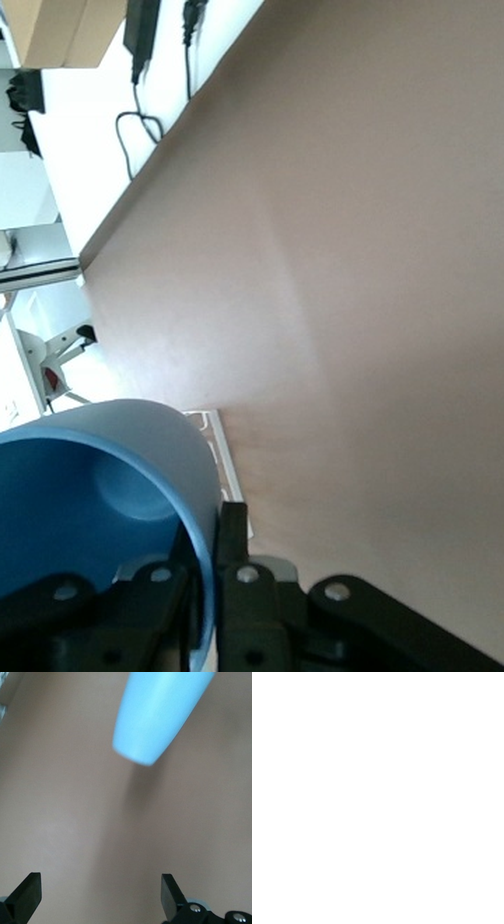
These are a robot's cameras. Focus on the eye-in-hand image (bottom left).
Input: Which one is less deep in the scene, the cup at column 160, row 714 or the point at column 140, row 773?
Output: The cup at column 160, row 714
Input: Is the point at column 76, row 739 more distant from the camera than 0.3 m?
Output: Yep
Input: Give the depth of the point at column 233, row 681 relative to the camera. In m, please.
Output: 0.751 m
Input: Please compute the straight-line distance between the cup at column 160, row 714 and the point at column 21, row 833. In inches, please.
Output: 18.0 in
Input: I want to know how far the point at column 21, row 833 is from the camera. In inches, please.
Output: 20.2 in
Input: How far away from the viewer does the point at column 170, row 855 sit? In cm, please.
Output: 57.5 cm
